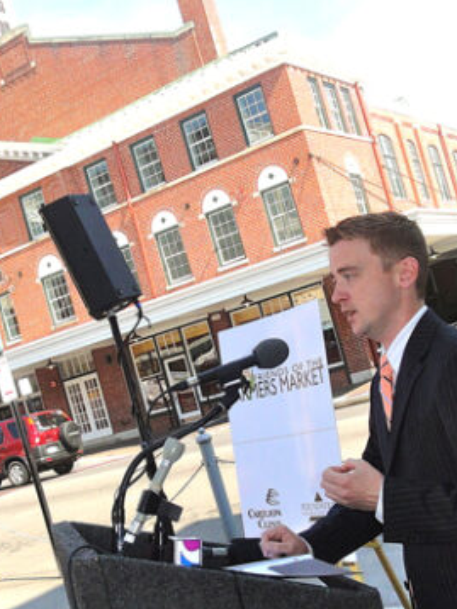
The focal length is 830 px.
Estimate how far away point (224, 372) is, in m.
2.148
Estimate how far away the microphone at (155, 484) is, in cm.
197.1
